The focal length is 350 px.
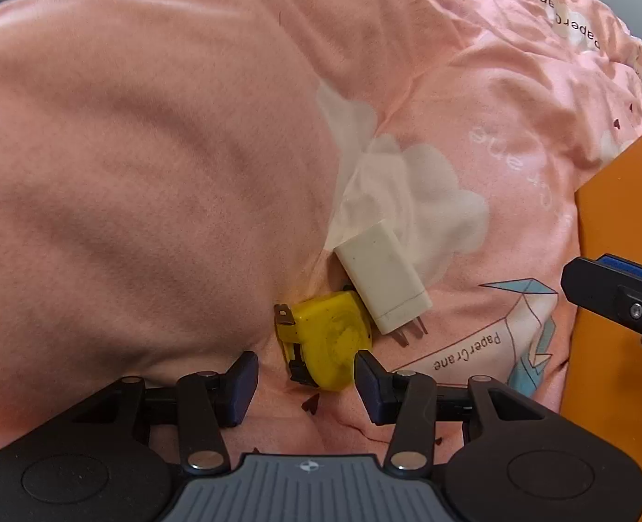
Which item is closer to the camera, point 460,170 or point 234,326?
point 234,326

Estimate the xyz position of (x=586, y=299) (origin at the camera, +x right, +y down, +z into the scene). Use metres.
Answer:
(0.099, 0.013, 0.100)

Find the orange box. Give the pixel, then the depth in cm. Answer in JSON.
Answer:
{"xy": [603, 226], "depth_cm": 21.1}

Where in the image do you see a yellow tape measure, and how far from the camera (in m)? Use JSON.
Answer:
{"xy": [325, 338], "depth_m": 0.160}

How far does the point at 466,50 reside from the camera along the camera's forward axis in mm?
230

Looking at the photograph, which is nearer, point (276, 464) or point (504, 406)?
point (276, 464)

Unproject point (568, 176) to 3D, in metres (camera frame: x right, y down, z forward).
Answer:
(0.222, -0.079, 0.246)

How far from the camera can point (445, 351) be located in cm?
18.9

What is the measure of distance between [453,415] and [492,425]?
0.024 meters

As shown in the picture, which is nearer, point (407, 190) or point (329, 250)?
point (329, 250)

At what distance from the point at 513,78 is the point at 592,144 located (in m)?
0.114

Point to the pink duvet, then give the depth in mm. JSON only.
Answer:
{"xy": [120, 176], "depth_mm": 78}

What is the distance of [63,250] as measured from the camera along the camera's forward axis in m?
0.064

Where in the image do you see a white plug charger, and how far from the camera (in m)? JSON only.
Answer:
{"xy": [380, 278], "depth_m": 0.174}

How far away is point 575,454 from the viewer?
0.163 ft

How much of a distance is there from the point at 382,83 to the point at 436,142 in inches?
2.22

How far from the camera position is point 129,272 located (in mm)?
81

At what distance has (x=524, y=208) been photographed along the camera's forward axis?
0.205 m

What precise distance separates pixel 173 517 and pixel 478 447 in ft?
0.194

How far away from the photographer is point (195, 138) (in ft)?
0.315

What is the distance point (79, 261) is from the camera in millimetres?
68
